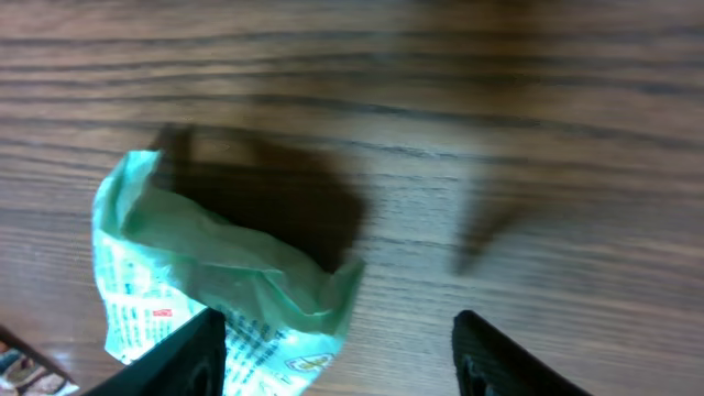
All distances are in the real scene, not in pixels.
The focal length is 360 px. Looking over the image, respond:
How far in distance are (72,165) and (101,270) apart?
0.04 meters

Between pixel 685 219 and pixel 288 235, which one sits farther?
pixel 288 235

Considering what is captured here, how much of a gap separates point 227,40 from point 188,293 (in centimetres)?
5.9

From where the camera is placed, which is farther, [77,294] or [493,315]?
[77,294]

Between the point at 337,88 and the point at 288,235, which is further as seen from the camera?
the point at 288,235

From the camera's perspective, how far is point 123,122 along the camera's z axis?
94 millimetres

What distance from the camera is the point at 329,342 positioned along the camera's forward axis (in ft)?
0.29

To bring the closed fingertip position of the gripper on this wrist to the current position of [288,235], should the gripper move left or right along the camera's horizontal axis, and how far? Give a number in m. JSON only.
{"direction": "left", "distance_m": 0.018}

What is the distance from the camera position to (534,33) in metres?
0.06

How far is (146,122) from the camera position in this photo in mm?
93

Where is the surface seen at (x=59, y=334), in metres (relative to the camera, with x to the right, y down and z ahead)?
(-0.156, 0.075, 0.191)

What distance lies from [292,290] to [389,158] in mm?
40

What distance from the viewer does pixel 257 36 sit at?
2.91 inches

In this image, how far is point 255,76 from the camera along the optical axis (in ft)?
0.26

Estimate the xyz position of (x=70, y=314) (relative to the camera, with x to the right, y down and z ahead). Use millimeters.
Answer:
(-136, 58, 173)

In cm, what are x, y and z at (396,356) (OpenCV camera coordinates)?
(1.8, 6.2, 13.8)

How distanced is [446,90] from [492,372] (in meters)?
0.06

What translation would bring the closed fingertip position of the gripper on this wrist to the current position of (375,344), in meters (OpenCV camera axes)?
(0.010, 0.022, 0.040)

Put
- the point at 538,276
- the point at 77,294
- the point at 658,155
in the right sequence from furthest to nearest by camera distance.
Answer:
the point at 77,294 → the point at 538,276 → the point at 658,155

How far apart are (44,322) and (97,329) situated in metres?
0.03

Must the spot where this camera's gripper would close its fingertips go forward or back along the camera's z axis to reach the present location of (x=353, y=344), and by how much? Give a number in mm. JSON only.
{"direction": "forward", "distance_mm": 43}

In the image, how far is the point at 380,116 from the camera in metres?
0.08

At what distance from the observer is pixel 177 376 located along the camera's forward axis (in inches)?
2.58

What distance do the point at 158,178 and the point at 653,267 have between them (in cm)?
13.6

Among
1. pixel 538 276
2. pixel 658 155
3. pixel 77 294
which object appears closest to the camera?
pixel 658 155

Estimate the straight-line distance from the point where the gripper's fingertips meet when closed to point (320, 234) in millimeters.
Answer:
27

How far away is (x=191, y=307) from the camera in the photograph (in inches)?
3.56
